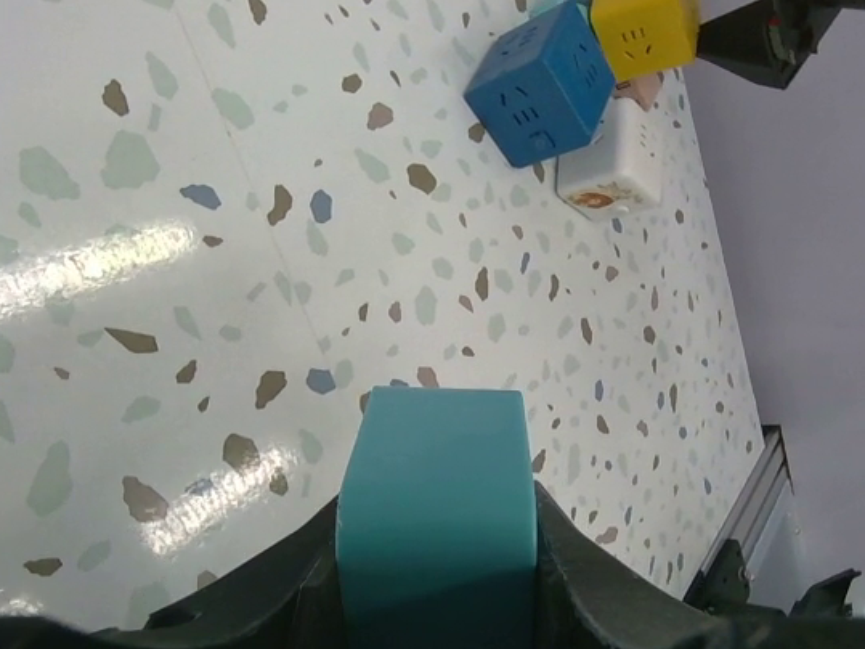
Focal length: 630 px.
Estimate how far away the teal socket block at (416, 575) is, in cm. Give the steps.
Real size ≈ 3.0 cm
Edge pixels: (339, 575), (533, 575)
Apparent size = 533 - 339 = 194 px
Depth = focal length * real size / apparent size = 630 * 3.0 / 194 = 9.7 cm
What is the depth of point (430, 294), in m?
0.342
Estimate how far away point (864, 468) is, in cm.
72.4
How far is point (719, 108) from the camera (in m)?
0.635
